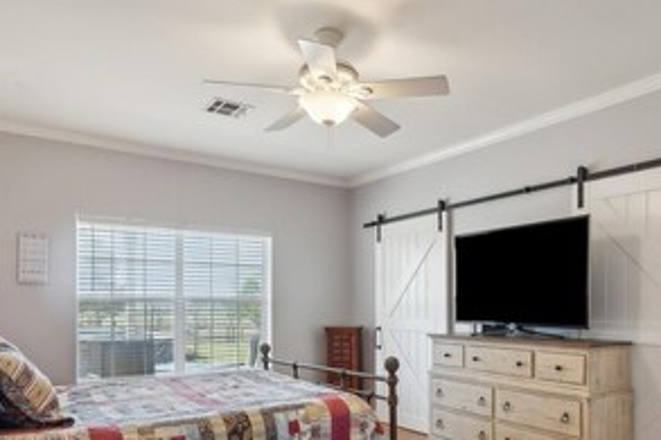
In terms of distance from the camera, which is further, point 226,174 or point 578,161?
point 226,174

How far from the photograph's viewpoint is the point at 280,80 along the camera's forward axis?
11.4 feet

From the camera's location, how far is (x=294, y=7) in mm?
2674

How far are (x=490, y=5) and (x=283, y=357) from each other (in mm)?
3944

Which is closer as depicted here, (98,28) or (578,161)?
(98,28)

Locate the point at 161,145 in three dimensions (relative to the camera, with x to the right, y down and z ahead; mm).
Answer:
(-1429, -580, 4965)

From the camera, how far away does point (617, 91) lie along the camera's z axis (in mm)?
3466

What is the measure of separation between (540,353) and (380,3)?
2.22 metres

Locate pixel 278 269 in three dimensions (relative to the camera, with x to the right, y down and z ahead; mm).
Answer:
(-493, 577, 5570)

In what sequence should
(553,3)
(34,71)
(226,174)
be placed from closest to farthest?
(553,3) → (34,71) → (226,174)

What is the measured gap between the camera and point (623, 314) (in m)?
3.28

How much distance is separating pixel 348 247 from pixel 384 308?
0.93 m

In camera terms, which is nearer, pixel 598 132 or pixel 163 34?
pixel 163 34

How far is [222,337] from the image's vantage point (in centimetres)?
522

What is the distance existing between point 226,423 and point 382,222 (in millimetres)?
3537

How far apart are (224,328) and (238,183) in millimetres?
1435

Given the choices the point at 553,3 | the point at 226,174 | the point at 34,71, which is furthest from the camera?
the point at 226,174

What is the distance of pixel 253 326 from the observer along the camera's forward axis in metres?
5.41

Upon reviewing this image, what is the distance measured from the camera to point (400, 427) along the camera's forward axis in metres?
5.03

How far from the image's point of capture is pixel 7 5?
9.33 feet

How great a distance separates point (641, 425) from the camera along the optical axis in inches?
120

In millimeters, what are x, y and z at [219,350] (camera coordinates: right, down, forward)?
(-1045, 1335, 5171)

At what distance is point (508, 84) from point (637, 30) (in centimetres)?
82
